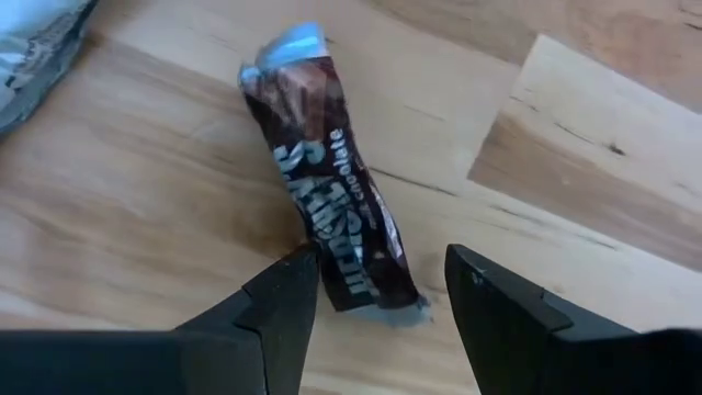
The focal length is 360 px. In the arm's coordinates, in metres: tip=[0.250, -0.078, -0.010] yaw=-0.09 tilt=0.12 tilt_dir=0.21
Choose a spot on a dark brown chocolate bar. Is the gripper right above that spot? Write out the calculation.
Dark brown chocolate bar: at (333, 224)
Where the gripper would land: (386, 262)
Error right in the picture ≈ -0.017 m
Error up in the picture ≈ 0.019 m
Picture right, in the arm's axes = (cos(yaw), sin(yaw)) = (cos(-0.09), sin(-0.09)) = (0.996, -0.090)
Picture up, in the arm's axes = (-sin(yaw), cos(yaw)) = (0.090, 0.996)
Move = error right * picture right + error up * picture up = -0.017 * (0.996, -0.090) + 0.019 * (0.090, 0.996) = (-0.015, 0.020) m
Target = tip + move = (0.250, -0.078) + (-0.015, 0.020) = (0.235, -0.058) m
Distance to move = sqrt((-0.015)^2 + 0.020^2) = 0.025 m
Lined up (within 0.02 m)? 0.025 >= 0.02, so no
